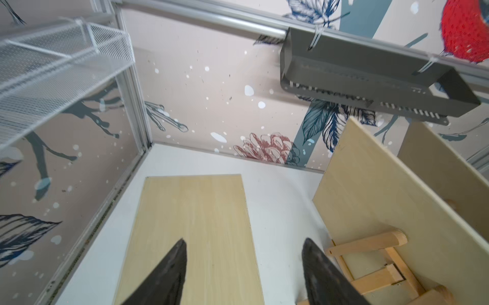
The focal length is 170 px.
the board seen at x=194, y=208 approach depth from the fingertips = 12.0 in
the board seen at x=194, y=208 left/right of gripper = left
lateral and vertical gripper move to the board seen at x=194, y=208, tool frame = left by 5.5 in and down by 10.8 in
